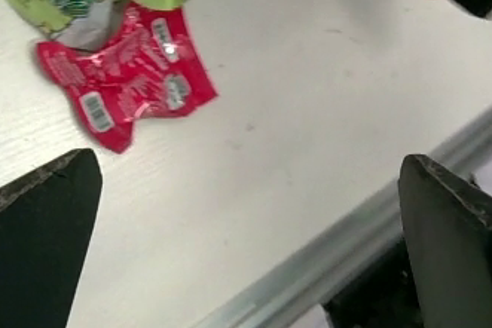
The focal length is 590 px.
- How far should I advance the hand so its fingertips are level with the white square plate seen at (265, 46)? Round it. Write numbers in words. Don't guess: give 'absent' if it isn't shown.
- absent
